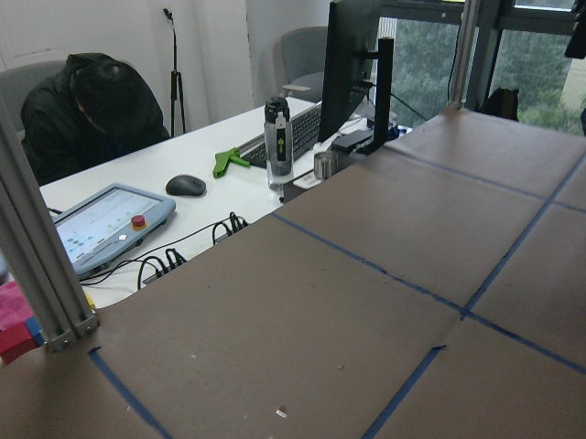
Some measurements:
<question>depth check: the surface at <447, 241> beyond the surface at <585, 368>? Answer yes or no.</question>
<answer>yes</answer>
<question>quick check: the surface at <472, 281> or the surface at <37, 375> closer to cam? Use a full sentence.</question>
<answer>Comparing how far the surface at <472, 281> and the surface at <37, 375> are from the camera, the nearer is the surface at <37, 375>.</answer>
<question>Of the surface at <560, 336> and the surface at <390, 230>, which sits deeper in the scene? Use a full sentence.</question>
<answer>In this photo, of the surface at <560, 336> and the surface at <390, 230>, the more distant one is the surface at <390, 230>.</answer>
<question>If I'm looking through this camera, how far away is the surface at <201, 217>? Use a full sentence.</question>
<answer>As far as I can tell, the surface at <201, 217> is 1.013 meters from the camera.</answer>
